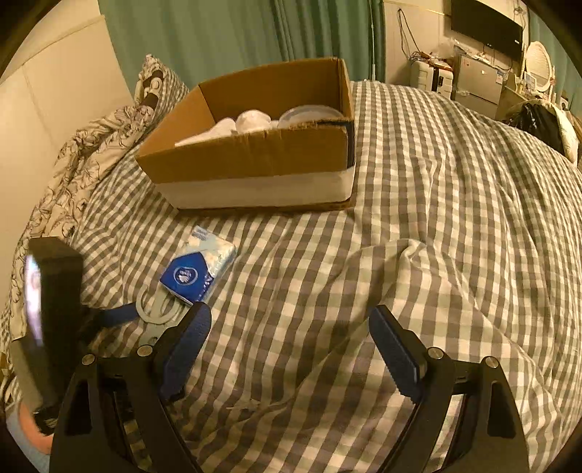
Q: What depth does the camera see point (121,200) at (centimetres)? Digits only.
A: 29.7
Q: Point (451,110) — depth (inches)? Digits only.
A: 11.0
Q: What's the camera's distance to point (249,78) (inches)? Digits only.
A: 10.1
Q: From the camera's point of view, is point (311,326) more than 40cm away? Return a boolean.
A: false
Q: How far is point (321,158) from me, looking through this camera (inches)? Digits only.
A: 6.7
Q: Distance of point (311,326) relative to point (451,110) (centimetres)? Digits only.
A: 43.8
